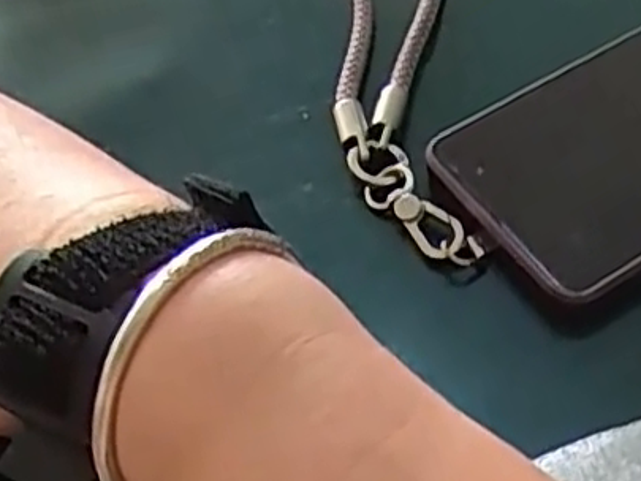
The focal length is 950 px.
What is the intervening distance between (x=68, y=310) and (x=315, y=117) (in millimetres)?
159

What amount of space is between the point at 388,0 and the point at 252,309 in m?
0.20

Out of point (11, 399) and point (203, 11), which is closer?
point (11, 399)

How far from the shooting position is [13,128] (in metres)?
0.25

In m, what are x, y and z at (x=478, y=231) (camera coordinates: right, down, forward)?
(0.049, -0.003, 0.292)

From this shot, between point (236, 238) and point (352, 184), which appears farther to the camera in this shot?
point (352, 184)

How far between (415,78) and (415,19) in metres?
0.02

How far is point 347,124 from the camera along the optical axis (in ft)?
1.05

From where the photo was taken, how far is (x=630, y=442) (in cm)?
24.3

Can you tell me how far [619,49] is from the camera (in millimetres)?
322

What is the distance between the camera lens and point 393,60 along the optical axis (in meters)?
0.34

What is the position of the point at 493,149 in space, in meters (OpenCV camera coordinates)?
(0.056, -0.029, 0.302)

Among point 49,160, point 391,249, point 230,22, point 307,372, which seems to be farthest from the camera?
point 230,22

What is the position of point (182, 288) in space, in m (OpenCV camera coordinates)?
(-0.026, 0.009, 0.188)

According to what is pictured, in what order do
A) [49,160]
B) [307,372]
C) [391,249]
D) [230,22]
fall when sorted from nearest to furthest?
[307,372] < [49,160] < [391,249] < [230,22]

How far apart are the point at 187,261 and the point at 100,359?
2.5 centimetres

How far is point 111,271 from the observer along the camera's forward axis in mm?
195

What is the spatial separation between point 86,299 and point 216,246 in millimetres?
27

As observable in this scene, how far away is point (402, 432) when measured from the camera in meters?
0.17

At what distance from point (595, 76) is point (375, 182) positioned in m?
0.09

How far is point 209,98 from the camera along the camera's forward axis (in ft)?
1.23

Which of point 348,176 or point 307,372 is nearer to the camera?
point 307,372

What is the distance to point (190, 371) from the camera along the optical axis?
0.588 ft
